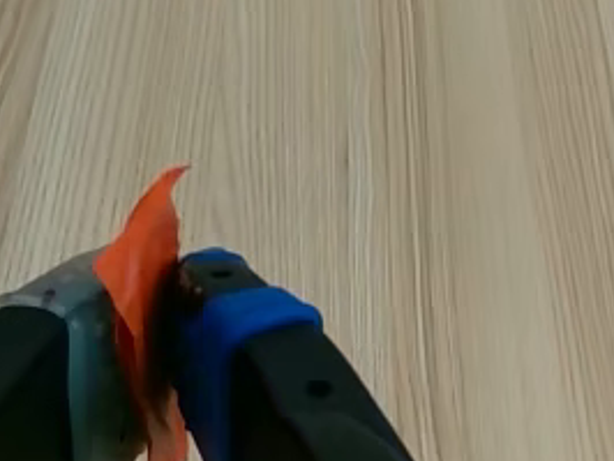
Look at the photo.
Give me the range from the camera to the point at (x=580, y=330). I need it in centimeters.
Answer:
roughly 43.0 centimeters
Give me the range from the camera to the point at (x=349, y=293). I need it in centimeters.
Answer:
roughly 37.6 centimeters
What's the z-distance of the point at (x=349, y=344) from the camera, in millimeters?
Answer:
roughly 363 millimeters
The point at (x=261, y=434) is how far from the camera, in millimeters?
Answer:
roughly 94 millimeters
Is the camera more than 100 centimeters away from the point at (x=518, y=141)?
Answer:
no
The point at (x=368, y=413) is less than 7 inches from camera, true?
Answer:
yes
